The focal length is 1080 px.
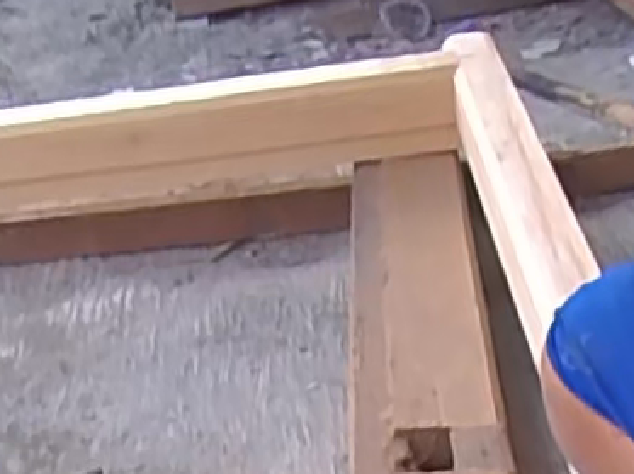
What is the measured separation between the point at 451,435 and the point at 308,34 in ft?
4.395

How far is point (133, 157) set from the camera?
48.71 inches

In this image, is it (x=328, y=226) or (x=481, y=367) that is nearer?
(x=481, y=367)

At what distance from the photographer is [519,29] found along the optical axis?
6.795 ft

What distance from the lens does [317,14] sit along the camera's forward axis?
6.929 feet

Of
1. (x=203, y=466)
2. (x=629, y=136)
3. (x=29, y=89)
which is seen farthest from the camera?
(x=29, y=89)

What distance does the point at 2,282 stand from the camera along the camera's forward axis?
1.308 m

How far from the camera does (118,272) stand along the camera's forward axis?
1.308 metres

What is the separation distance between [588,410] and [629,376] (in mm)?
29

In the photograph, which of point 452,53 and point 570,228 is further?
point 452,53

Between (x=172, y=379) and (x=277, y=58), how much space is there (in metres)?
1.081

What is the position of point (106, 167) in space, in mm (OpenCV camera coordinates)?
(-244, -80, 1249)

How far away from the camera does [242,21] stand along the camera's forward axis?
2.100m

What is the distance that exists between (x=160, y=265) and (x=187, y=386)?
0.284 meters

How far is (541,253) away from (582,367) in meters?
0.324

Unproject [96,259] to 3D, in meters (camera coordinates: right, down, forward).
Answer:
(-0.273, 0.027, 1.326)

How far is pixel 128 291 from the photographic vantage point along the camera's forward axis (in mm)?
1263

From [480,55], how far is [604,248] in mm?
259

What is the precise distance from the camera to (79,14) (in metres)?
2.223

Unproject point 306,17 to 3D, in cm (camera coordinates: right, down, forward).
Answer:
(-2.0, -41.9, 210.1)

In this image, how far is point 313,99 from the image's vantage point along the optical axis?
3.998 feet

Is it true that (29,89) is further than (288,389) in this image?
Yes

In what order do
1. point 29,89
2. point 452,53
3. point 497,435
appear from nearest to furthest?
1. point 497,435
2. point 452,53
3. point 29,89
